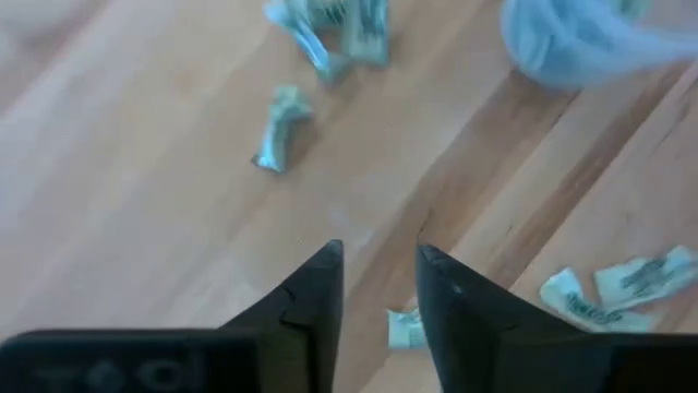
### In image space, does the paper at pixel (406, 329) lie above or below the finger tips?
Below

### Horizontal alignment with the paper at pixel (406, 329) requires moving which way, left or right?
Right

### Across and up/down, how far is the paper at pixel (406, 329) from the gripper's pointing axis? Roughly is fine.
1 in to the right; 4 in down

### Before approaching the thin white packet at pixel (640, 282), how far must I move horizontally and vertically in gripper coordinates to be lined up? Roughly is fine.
7 in to the right; 3 in down

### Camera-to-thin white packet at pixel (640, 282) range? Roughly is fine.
9 in

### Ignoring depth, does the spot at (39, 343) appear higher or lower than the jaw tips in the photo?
Lower

